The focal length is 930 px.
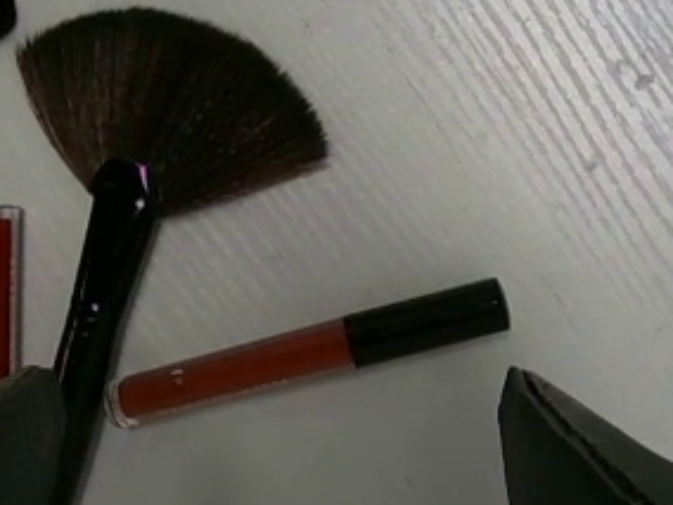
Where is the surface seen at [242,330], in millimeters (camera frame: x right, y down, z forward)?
(-24, 20, 239)

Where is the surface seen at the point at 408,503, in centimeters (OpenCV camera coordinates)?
(1.8, 6.4, 23.6)

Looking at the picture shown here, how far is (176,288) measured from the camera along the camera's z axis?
24.1 centimetres

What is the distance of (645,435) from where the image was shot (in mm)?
226

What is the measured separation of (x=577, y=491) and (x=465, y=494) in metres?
0.129

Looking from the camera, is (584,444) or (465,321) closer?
(584,444)

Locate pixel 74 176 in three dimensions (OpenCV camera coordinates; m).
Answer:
(-0.069, -0.020, 0.243)

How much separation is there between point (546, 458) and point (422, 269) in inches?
4.39

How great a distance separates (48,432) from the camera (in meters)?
0.145

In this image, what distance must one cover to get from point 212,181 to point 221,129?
0.51 inches

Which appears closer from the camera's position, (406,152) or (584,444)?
(584,444)

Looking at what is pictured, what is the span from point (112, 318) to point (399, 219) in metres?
0.078

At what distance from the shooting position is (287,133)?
23.1cm

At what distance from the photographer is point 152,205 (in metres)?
0.234

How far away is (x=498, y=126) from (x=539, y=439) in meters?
0.115

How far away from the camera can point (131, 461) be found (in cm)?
24.6

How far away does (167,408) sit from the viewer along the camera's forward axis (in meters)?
0.237

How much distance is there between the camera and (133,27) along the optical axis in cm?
23.4

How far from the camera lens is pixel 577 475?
0.108 meters

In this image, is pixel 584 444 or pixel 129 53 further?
pixel 129 53

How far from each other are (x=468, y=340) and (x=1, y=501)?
0.132m
